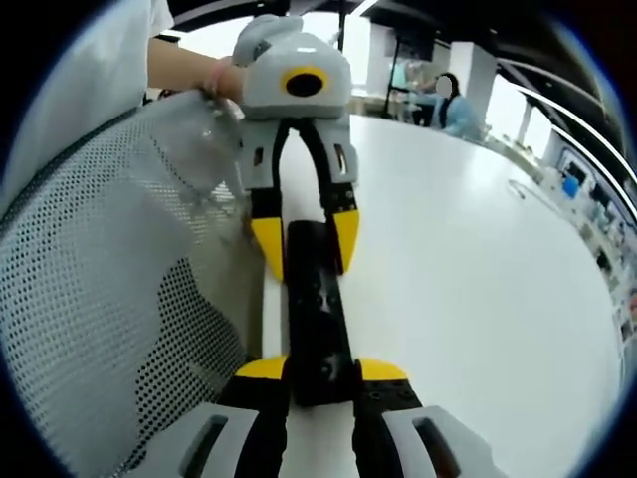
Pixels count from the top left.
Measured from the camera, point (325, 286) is 5.5in away.
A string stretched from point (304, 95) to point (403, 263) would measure 6.3in.
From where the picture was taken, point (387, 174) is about 11.9in away.
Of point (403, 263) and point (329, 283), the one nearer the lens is point (329, 283).
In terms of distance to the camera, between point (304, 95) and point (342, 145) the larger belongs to point (342, 145).
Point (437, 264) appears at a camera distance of 7.2in.
